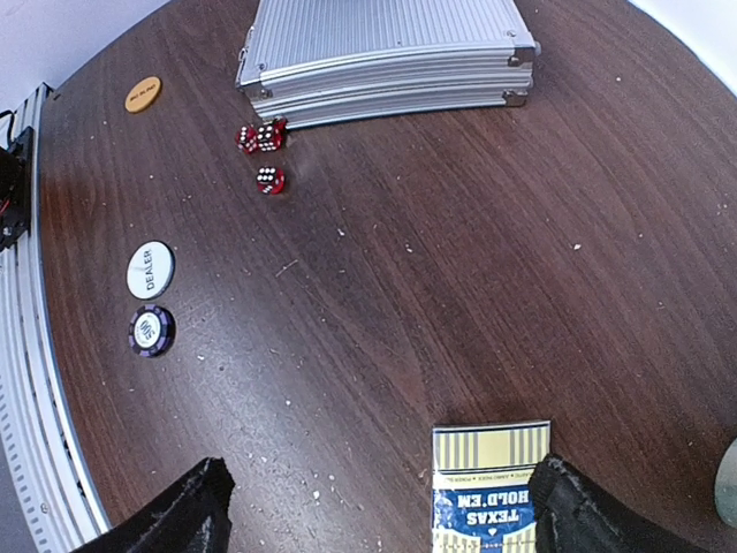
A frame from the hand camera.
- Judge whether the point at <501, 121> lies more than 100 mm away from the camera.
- yes
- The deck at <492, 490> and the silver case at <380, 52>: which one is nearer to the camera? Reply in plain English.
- It looks like the deck is nearer.
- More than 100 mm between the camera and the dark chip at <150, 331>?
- yes
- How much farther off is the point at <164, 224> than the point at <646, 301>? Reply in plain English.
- My estimate is 74 mm.
